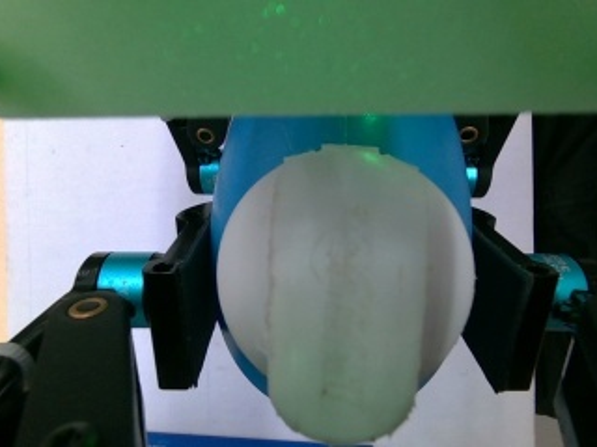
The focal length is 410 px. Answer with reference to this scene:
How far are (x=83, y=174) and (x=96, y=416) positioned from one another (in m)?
0.397

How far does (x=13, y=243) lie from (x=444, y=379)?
0.435 m

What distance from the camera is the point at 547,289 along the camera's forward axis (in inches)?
2.90

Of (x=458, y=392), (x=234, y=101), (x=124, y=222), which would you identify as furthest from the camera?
(x=124, y=222)

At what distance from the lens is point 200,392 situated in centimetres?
38.5

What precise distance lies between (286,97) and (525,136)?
37.9 centimetres

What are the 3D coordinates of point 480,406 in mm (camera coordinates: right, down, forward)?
(164, 166, 365)

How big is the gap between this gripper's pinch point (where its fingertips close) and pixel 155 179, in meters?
0.314

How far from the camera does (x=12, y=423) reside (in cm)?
6.1

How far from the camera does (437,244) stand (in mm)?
67

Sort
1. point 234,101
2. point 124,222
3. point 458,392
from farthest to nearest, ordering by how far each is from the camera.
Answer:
point 124,222
point 458,392
point 234,101

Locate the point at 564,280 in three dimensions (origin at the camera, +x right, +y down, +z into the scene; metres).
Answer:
(0.051, 0.011, 0.078)

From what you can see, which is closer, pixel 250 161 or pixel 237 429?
pixel 250 161

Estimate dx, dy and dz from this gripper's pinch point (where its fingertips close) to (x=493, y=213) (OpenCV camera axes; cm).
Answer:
(16.7, -1.7, 25.1)

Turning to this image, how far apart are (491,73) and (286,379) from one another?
49 millimetres

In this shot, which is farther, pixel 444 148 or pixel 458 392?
pixel 458 392

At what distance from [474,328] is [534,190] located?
33.8 cm

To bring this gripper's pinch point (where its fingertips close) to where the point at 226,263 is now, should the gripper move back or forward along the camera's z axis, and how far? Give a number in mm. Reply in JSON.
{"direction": "back", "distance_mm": 41}

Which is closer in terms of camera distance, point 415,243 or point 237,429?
point 415,243

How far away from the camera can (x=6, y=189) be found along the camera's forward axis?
0.399m

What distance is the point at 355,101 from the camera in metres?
0.048

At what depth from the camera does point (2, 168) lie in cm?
42.1

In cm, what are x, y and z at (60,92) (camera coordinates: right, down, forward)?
(-2.9, -1.6, 4.8)

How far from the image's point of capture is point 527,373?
0.081 metres

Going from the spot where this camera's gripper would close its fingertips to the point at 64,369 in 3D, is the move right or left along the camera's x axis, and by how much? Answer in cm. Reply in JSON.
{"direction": "left", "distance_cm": 4.2}

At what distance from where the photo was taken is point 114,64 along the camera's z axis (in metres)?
0.046
